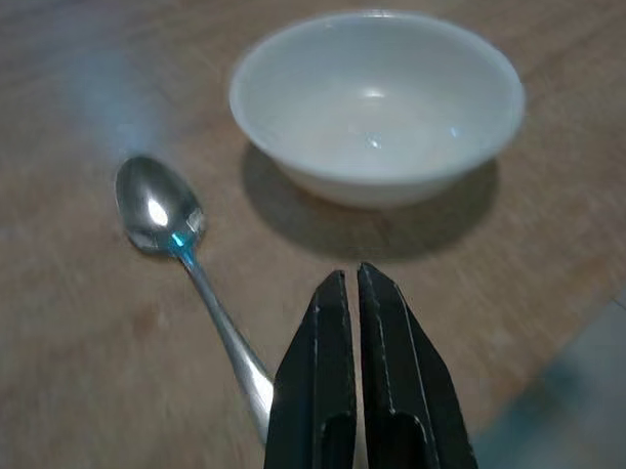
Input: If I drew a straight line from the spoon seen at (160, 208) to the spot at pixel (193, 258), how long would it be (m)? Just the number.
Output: 0.032
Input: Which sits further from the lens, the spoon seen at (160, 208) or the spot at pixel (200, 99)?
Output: spot at pixel (200, 99)
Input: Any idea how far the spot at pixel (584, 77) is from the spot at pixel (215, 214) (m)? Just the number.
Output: 0.255
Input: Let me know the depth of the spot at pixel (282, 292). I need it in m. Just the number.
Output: 0.181
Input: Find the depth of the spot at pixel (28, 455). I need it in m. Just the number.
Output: 0.148
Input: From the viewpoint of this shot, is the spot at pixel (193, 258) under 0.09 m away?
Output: no
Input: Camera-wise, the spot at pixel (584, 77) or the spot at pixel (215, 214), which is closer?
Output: spot at pixel (215, 214)
